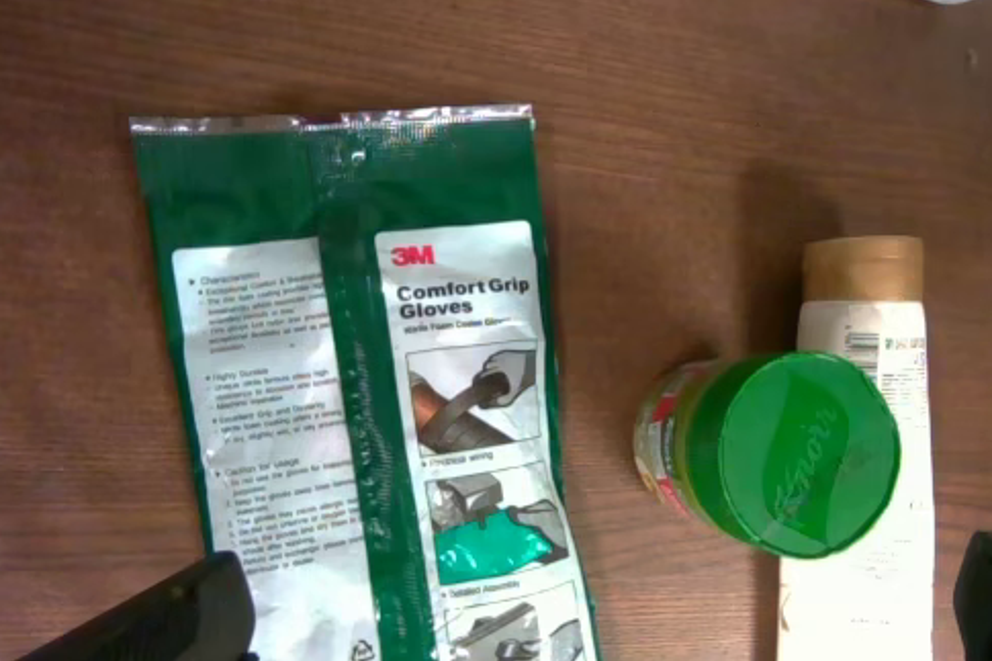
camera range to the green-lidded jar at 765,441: 20 cm.
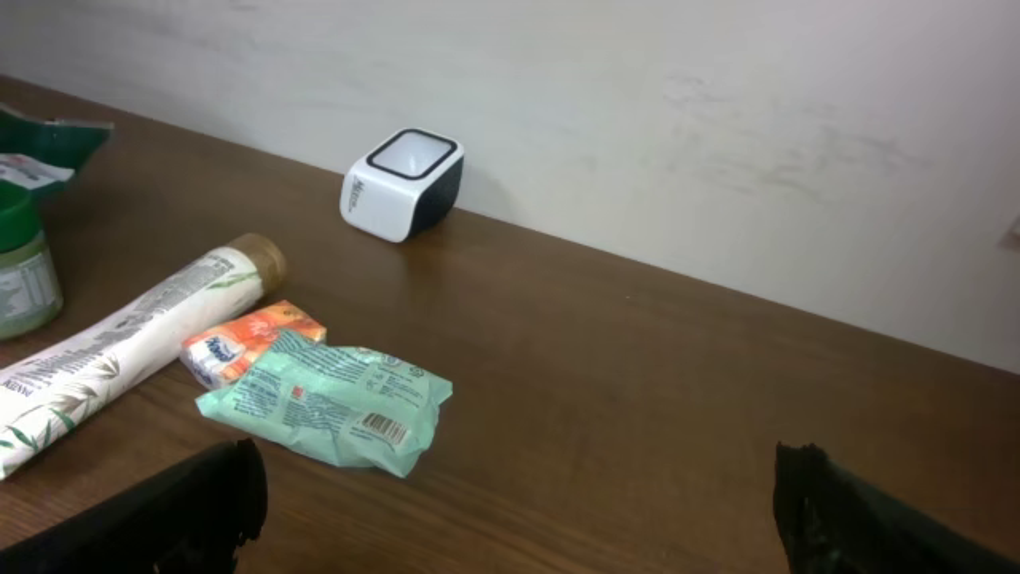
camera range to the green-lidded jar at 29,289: 32 cm.
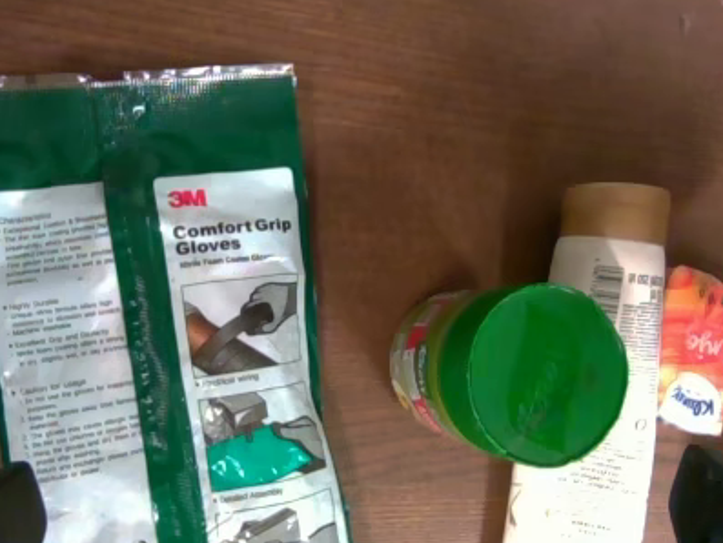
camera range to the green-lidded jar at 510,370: 21 cm.
